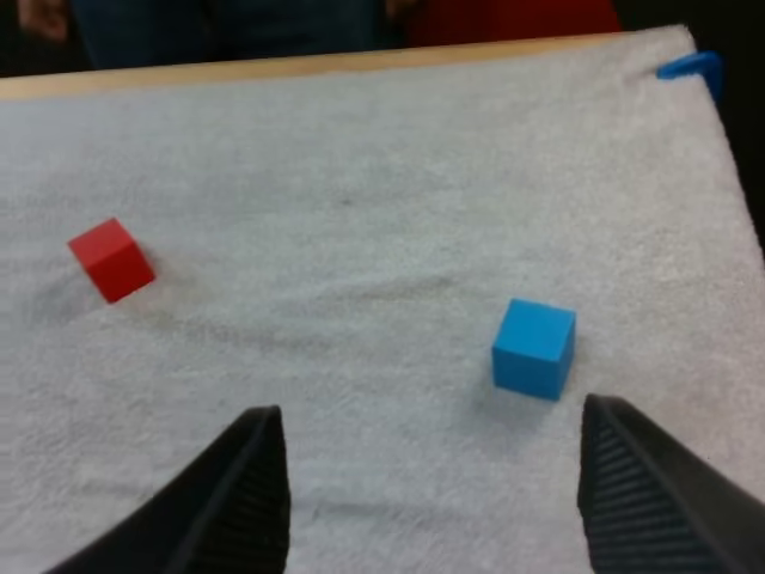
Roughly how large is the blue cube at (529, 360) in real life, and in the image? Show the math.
True span ≈ 5.5 cm
Endpoints: (522, 394), (543, 304)
Apparent span = √((543 - 522)² + (394 - 304)²) = 92 px
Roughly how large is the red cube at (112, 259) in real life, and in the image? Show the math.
True span ≈ 5.5 cm
Endpoints: (91, 228), (133, 291)
Apparent span = √((133 - 91)² + (291 - 228)²) = 76 px
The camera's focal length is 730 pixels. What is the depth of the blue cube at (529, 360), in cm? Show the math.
Depth = focal length × true span / apparent span = 730 × 5.5 / 92 = 43.6 cm
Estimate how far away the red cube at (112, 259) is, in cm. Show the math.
Depth = focal length × true span / apparent span = 730 × 5.5 / 76 = 52.8 cm
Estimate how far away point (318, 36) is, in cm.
82.1
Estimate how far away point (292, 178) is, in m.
0.619
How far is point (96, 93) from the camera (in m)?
0.765
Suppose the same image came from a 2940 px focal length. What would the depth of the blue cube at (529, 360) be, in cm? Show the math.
Depth = focal length × true span / apparent span = 2940 × 5.5 / 92 = 175.8 cm
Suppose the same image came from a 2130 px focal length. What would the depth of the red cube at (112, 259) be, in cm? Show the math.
Depth = focal length × true span / apparent span = 2130 × 5.5 / 76 = 154.1 cm
